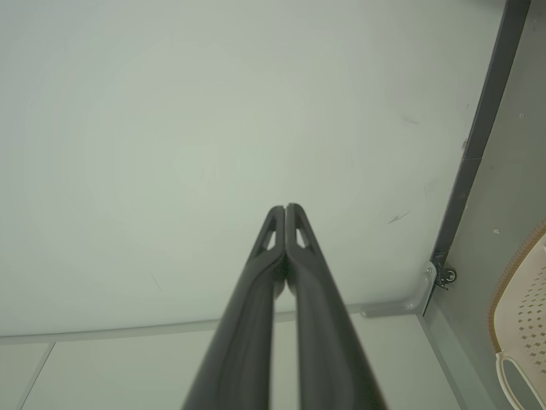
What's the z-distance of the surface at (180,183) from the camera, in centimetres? Around 60.6 centimetres
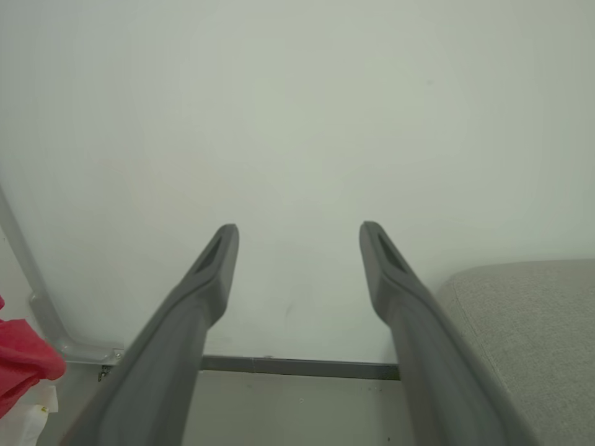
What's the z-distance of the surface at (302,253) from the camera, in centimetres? Around 57.4 centimetres
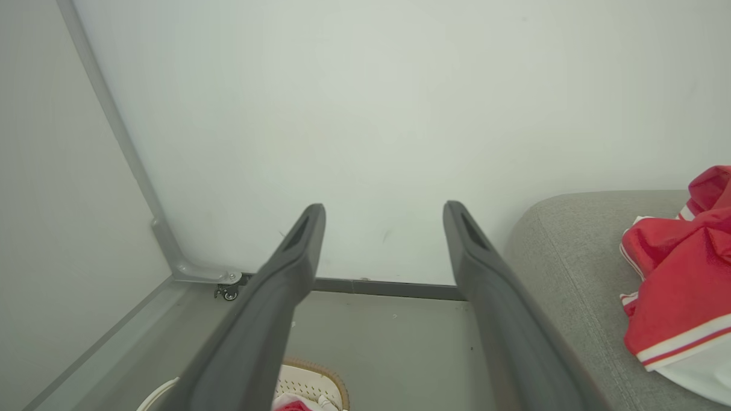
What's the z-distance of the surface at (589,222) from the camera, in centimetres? Around 38.7 centimetres
